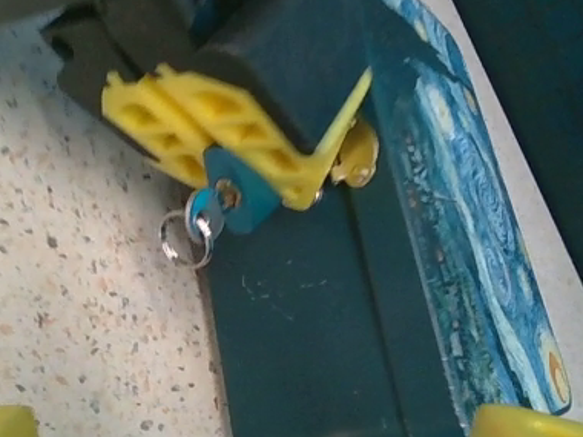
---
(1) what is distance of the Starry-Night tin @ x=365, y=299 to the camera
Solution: roughly 6.6 inches
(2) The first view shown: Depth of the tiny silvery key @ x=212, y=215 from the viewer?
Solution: roughly 5.8 inches
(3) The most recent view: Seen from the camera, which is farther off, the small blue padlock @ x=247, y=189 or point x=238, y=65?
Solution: the small blue padlock @ x=247, y=189
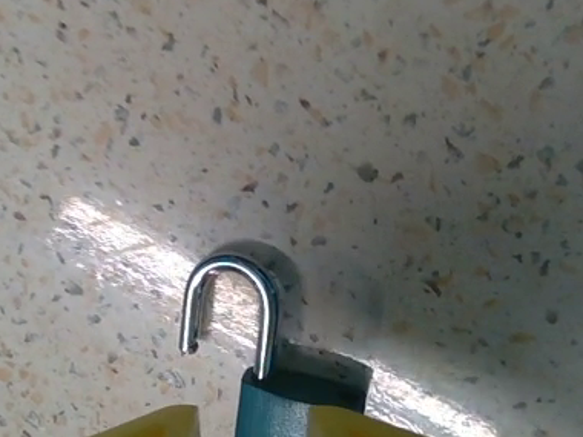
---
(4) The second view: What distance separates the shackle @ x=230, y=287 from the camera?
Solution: roughly 4.9 inches
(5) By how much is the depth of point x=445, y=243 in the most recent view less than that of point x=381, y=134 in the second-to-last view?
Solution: 2.3 inches
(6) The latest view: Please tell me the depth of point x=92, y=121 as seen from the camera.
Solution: roughly 4.8 inches
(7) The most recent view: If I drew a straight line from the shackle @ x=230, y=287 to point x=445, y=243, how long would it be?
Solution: roughly 1.7 inches
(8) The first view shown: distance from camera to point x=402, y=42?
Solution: roughly 8.4 inches
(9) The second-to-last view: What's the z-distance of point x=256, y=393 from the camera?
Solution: roughly 7.5 inches
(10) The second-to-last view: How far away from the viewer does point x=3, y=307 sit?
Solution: roughly 6.2 inches
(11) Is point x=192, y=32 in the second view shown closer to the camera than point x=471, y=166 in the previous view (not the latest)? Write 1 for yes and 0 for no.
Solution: 1
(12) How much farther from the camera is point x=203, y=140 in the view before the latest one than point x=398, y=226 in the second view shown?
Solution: 1.3 inches
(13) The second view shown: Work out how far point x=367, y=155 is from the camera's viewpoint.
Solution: roughly 4.4 inches
